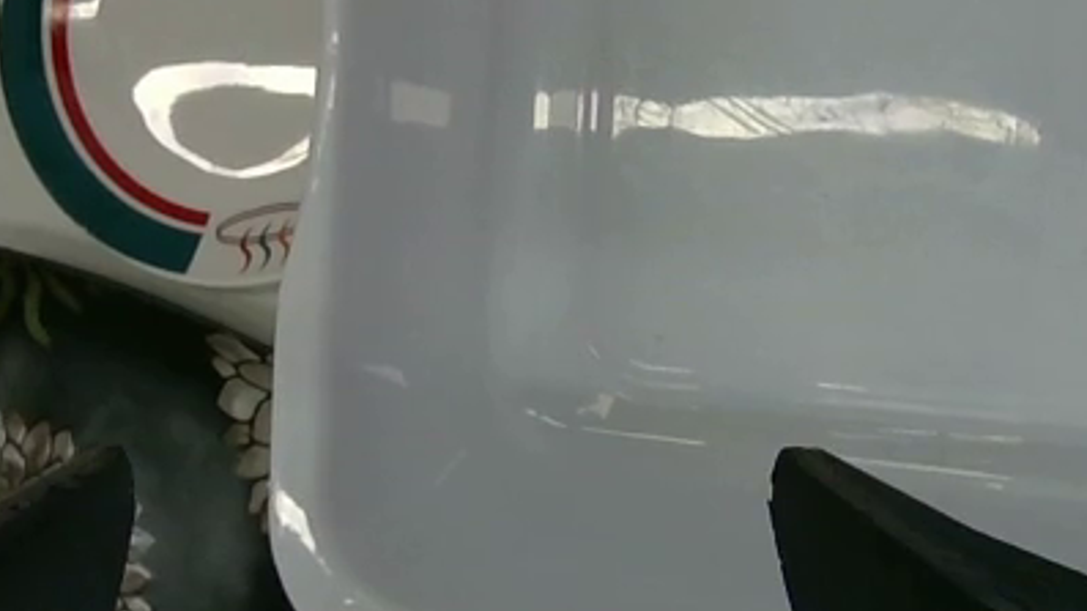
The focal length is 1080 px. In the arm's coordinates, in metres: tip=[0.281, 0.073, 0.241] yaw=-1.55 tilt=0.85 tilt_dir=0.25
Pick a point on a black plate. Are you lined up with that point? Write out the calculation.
Black plate: pixel (53, 363)
Going straight down, the gripper lands at: (625, 358)
Gap right in the picture ≈ -0.232 m
Gap up in the picture ≈ -0.003 m
Picture right, in the arm's axes = (cos(yaw), sin(yaw)) = (cos(-1.55), sin(-1.55)) = (0.021, -1.000)
Picture up, in the arm's axes = (-sin(yaw), cos(yaw)) = (1.000, 0.021)
Move = gap right × picture right + gap up × picture up = -0.232 × (0.021, -1.000) + (-0.003) × (1.000, 0.021) = (-0.008, 0.232) m
Target = tip + move = (0.281, 0.073) + (-0.008, 0.232) = (0.273, 0.305) m
Distance to move = √((-0.008)² + 0.232²) = 0.232 m
Lined up (within 0.02 m)? 0.232 ≥ 0.02, so no
